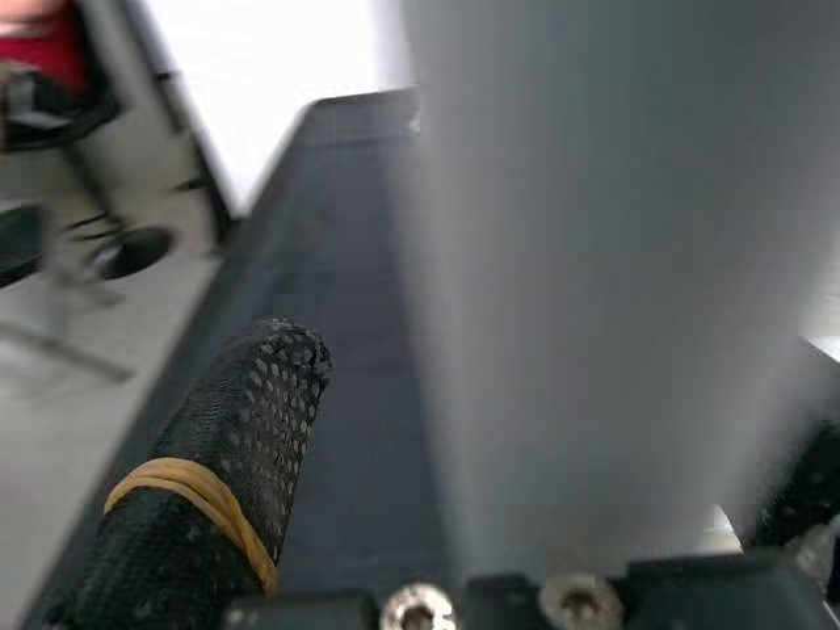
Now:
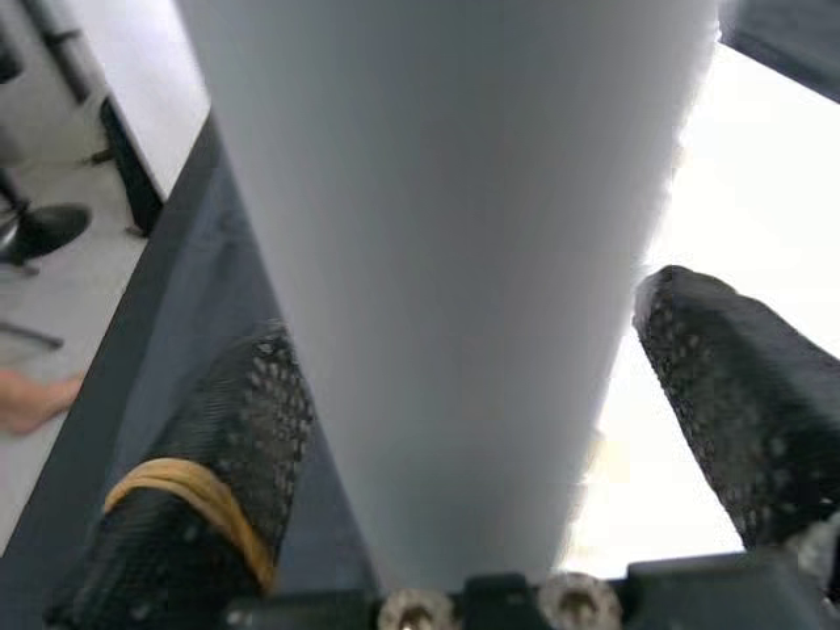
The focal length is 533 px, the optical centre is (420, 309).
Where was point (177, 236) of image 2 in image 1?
[245, 267]
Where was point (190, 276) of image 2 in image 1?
[252, 305]
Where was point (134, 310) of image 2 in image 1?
[199, 334]
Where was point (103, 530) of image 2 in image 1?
on the gripper
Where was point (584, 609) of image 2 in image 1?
on the gripper
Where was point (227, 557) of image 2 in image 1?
on the gripper
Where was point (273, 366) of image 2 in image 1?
on the gripper
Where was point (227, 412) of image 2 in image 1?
on the gripper
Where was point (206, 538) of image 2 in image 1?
on the gripper
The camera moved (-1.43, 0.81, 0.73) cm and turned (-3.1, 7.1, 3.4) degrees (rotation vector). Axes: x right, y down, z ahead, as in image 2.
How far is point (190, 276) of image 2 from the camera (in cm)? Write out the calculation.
Same point in image 1: (252, 305)
Lens distortion: small
Corrected for the turn = (252, 305) rotated by (3.1, -7.1, -3.4) degrees = (175, 288)
Parallax in x = 175 - 190 = -15 px
Pixels from centre = 175 - 420 = -245 px
Depth = (focal length × move right - pixels from centre × move ahead) / parallax = (533 × (-1.43) - (-245) × 0.73) / (-15) = (-762.19 - (-178.85)) / (-15) = -583.34 / (-15) = 38.9 cm
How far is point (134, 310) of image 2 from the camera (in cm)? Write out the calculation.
Same point in image 1: (199, 334)
Lens distortion: small
Corrected for the turn = (199, 334) rotated by (3.1, -7.1, -3.4) degrees = (119, 322)
Parallax in x = 119 - 134 = -15 px
Pixels from centre = 119 - 420 = -301 px
Depth = (focal length × move right - pixels from centre × move ahead) / parallax = (533 × (-1.43) - (-301) × 0.73) / (-15) = (-762.19 - (-219.73)) / (-15) = -542.46 / (-15) = 36.2 cm
